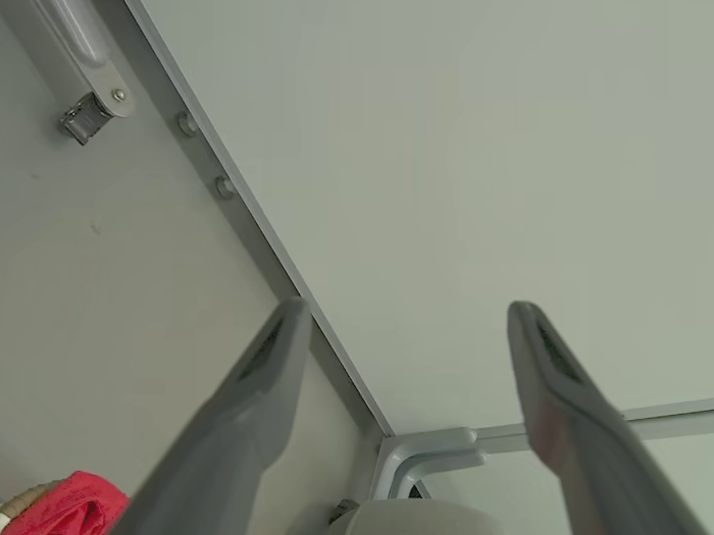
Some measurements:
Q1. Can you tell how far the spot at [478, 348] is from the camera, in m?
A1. The camera is 0.812 metres from the spot at [478, 348].

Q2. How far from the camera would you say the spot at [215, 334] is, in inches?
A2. Roughly 26.6 inches from the viewpoint.

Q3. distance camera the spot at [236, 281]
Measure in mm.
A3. The spot at [236, 281] sits about 746 millimetres away.

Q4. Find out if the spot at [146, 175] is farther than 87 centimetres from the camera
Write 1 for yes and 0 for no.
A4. 0

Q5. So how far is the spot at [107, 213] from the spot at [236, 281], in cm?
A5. Around 21.6 centimetres.

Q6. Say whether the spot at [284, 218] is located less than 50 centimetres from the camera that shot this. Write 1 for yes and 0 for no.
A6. 0

